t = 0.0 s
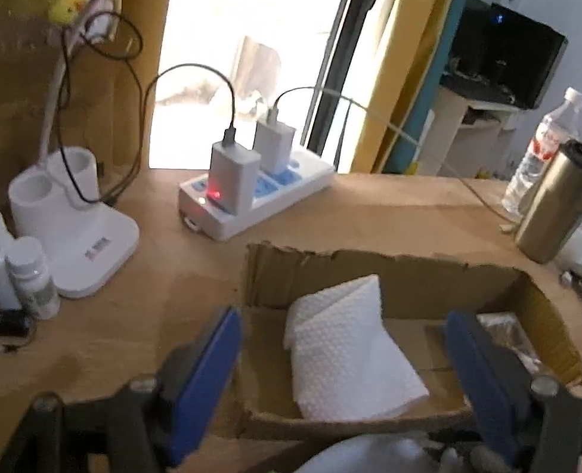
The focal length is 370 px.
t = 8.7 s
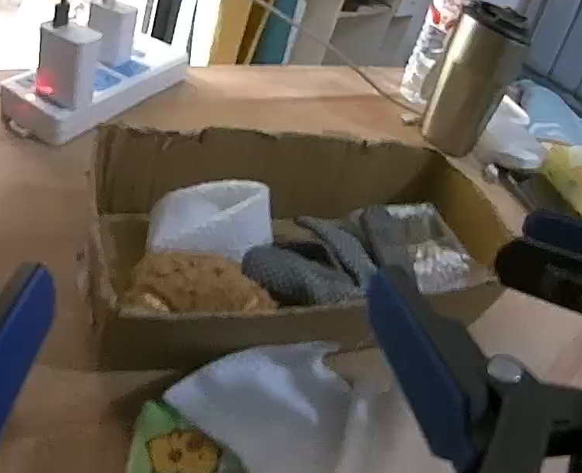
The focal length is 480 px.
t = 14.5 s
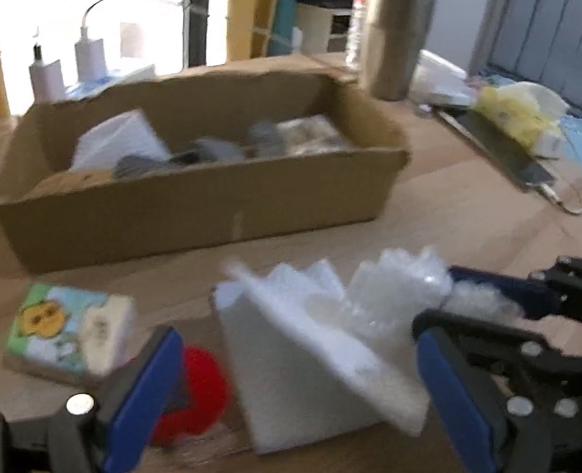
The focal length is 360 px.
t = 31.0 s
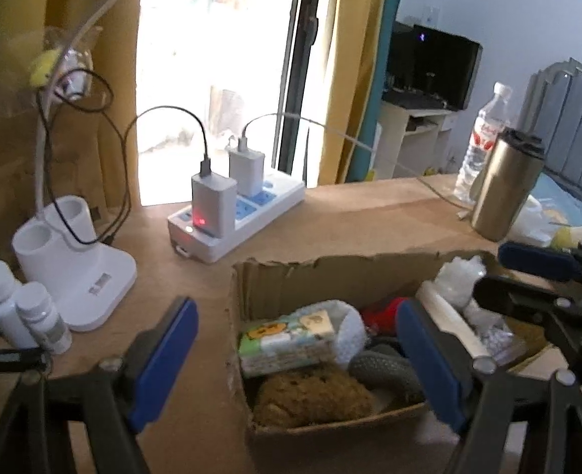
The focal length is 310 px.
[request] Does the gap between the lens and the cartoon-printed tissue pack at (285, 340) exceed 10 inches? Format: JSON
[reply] {"answer": false}
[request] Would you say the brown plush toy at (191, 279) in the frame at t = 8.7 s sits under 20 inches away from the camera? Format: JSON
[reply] {"answer": true}
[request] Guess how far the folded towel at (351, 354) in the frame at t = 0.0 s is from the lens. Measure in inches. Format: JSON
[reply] {"answer_in": 9.0}
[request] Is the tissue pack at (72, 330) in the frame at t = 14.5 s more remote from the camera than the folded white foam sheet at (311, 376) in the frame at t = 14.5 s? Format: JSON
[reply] {"answer": false}
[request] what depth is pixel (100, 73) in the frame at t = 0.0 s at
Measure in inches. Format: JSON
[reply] {"answer_in": 11.3}
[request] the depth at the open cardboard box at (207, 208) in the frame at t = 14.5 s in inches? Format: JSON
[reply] {"answer_in": 7.8}
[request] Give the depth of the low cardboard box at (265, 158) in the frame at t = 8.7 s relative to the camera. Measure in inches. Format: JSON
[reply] {"answer_in": 12.0}
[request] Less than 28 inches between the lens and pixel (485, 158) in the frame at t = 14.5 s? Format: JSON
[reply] {"answer": true}
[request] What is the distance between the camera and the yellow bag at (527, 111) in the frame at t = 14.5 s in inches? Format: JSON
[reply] {"answer_in": 14.9}
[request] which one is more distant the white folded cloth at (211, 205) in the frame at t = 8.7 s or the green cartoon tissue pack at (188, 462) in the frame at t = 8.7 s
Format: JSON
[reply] {"answer": "white folded cloth"}
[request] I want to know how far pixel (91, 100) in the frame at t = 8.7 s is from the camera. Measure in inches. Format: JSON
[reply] {"answer_in": 13.1}
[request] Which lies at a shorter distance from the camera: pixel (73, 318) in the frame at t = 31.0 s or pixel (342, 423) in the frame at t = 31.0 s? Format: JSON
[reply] {"answer": "pixel (342, 423) in the frame at t = 31.0 s"}
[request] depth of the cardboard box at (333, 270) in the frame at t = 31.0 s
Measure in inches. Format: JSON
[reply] {"answer_in": 9.6}
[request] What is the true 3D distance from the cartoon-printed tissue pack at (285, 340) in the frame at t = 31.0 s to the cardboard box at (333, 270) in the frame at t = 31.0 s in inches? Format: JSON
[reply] {"answer_in": 3.0}
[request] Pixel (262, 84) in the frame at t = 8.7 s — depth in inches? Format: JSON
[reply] {"answer_in": 20.1}
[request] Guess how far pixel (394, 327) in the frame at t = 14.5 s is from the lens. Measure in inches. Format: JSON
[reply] {"answer_in": 5.4}
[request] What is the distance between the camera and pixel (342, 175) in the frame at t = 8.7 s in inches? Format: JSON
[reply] {"answer_in": 13.4}
